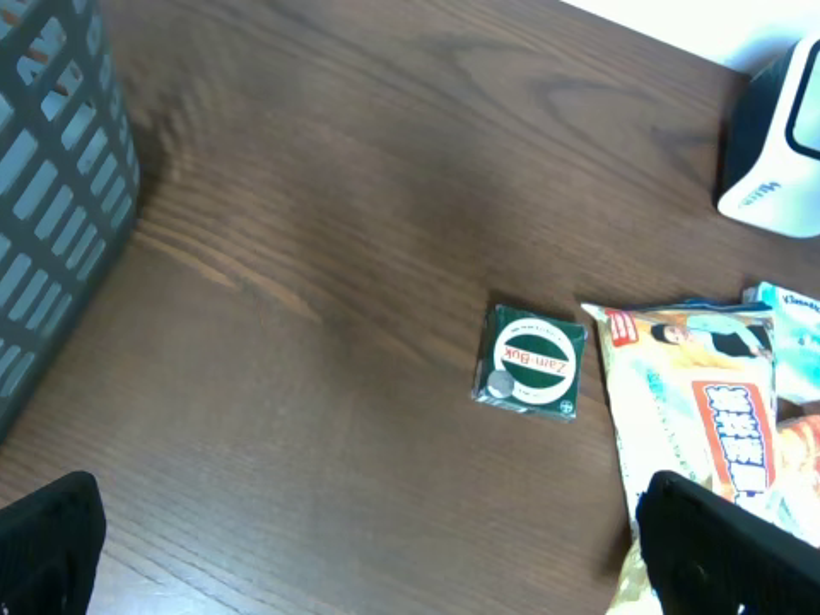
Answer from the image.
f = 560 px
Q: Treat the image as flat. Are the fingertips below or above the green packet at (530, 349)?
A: Below
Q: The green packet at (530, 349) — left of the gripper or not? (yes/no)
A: No
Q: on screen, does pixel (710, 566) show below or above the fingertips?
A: Below
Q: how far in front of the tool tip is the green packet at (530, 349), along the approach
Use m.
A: 0.240
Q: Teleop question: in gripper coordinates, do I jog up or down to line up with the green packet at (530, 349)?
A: down
